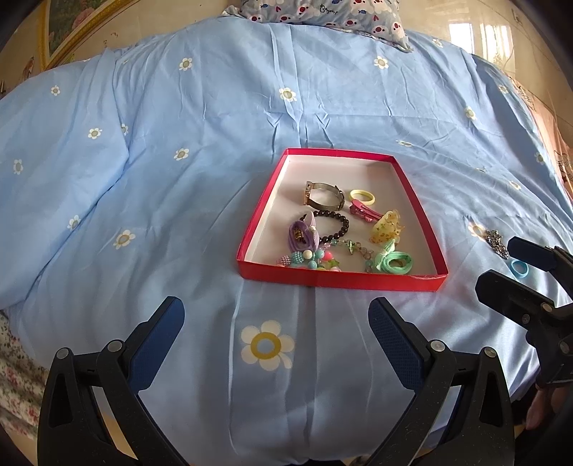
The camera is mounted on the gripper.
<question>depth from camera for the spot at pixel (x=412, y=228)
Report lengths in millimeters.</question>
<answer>about 249 mm</answer>
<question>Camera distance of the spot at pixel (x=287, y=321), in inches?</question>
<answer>about 7.3 in</answer>
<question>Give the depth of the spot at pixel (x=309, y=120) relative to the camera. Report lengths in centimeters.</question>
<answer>about 51.5 cm</answer>
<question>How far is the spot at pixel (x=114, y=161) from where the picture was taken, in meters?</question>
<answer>about 0.528 m</answer>
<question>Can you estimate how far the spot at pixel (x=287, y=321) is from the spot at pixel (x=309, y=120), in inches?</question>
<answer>about 19.8 in</answer>
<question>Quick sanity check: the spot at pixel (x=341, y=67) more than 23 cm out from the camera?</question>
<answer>yes</answer>
